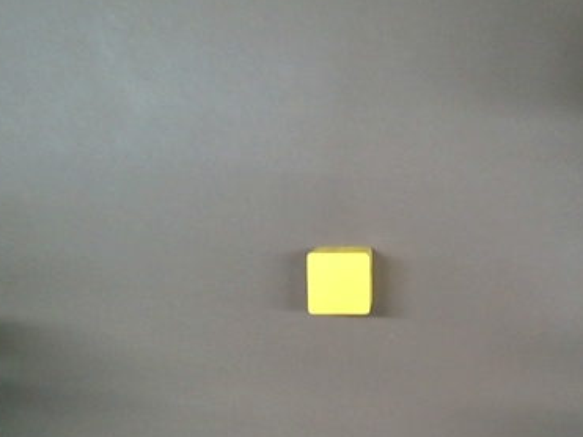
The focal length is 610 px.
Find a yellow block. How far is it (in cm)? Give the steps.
Pixel: (338, 271)
Endpoints: (339, 247), (339, 313)
Size in the image = 313 - 247 = 66 px
Physical size ≈ 5.3 cm
Distance from the camera = focal length × physical size / size in the image = 610 × 5.3 / 66 = 49.0 cm
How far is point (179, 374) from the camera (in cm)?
55.1
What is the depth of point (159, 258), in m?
0.533
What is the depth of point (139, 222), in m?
0.528
